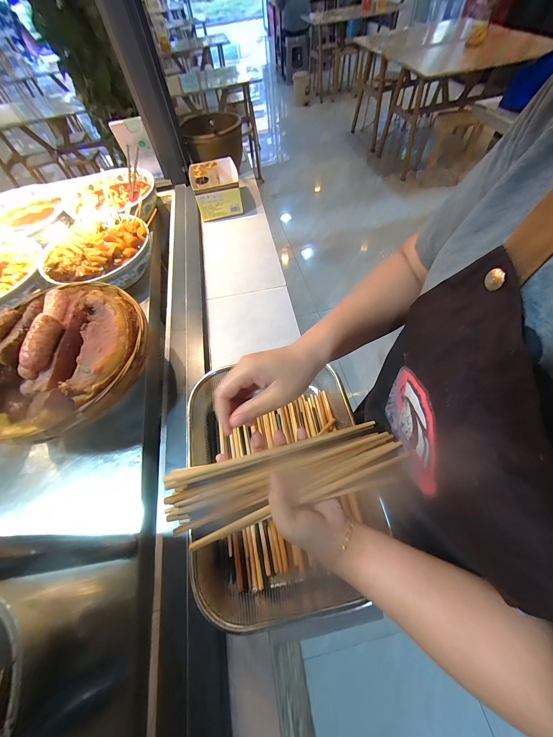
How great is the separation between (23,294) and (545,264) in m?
0.978

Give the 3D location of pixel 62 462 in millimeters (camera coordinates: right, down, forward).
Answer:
(-402, 176, 497)

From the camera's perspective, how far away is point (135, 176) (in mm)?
926

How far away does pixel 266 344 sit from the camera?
624 mm

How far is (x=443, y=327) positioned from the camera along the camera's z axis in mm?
225

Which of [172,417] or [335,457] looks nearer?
[335,457]

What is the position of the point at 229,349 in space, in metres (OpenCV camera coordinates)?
(-0.109, -0.043, 0.609)

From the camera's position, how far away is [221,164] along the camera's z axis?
85.0cm

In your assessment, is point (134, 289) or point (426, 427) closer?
point (426, 427)

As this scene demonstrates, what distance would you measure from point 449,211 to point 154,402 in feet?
1.803

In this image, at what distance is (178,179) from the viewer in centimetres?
95.5

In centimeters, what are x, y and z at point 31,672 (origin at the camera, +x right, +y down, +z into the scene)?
(-31.8, 39.4, 34.4)

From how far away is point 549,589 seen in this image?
0.478ft

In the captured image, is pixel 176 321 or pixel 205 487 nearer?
pixel 205 487

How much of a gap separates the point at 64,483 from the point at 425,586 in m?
0.582

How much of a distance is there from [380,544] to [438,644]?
0.269 ft

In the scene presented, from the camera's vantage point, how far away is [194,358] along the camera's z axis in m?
0.593

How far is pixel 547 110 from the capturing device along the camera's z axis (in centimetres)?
17.6

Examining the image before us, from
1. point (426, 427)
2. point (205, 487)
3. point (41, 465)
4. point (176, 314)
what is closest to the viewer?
point (426, 427)

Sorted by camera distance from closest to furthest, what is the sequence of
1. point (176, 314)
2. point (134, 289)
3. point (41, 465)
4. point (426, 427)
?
point (426, 427) → point (41, 465) → point (176, 314) → point (134, 289)

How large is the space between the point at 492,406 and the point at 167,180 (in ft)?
3.910

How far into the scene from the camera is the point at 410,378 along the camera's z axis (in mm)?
252

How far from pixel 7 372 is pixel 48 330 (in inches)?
3.83
